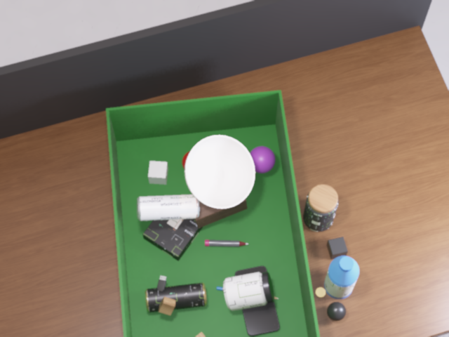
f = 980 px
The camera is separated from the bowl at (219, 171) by 2.20 metres.
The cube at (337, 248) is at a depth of 2.22 metres.
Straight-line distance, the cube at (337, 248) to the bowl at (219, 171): 0.32 metres.
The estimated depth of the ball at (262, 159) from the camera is 2.24 metres.
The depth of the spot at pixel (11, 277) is 2.23 metres.
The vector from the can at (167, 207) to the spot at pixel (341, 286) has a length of 0.41 metres.
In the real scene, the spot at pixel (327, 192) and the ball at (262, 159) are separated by 0.17 metres, point to point.
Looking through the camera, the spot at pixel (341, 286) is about 2.12 metres away.
